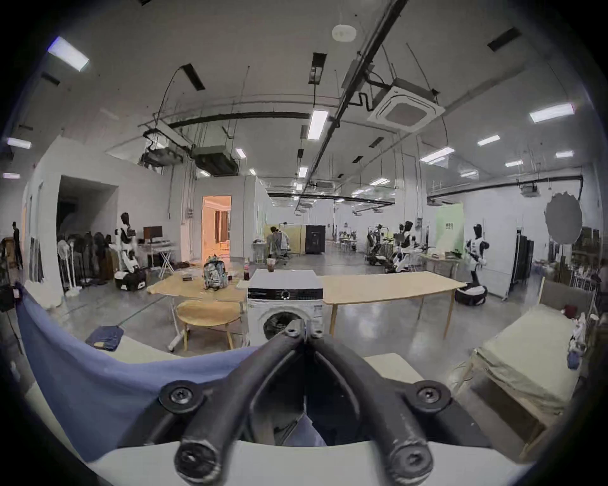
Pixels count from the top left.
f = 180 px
> For this photo, is the surface at (180, 184) or the surface at (344, 327) closer to the camera?
surface at (344, 327)
> Is there a washing machine in view?
Yes.
